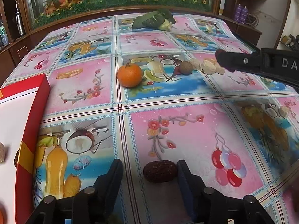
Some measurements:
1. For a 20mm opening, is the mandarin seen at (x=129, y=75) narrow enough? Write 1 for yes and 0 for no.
0
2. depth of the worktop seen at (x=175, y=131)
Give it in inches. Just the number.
6.1
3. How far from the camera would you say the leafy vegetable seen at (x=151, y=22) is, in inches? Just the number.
14.4
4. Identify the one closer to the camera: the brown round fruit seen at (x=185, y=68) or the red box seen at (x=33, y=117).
red box
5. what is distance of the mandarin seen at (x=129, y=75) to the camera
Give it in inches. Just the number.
7.1
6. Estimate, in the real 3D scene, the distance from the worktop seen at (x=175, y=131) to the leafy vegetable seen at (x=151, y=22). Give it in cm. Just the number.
38.8
